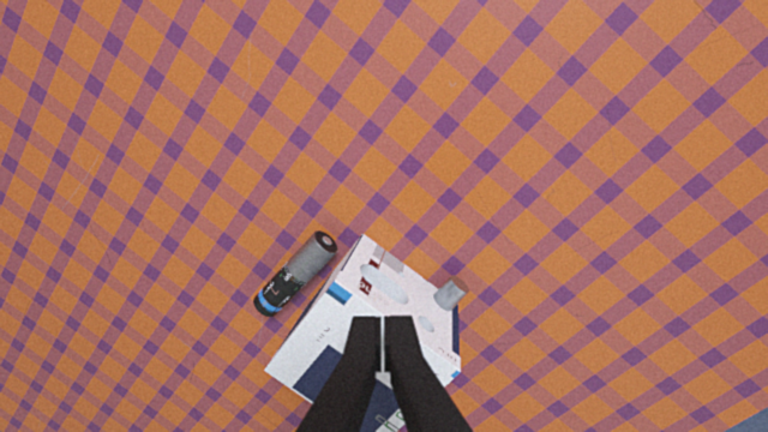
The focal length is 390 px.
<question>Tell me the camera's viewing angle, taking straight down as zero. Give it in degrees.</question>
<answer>approx. 21 degrees</answer>
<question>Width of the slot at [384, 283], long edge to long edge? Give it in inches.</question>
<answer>approx. 0.7 inches</answer>
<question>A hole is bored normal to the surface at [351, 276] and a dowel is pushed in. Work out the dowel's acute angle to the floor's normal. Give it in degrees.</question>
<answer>approx. 90 degrees</answer>
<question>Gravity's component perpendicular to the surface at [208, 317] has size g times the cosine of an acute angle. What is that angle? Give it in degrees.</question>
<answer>approx. 0 degrees</answer>
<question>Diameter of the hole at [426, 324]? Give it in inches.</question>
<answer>approx. 0.4 inches</answer>
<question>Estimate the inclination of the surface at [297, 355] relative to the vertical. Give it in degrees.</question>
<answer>approx. 90 degrees</answer>
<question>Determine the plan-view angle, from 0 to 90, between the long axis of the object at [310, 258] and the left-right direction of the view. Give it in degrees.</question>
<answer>approx. 48 degrees</answer>
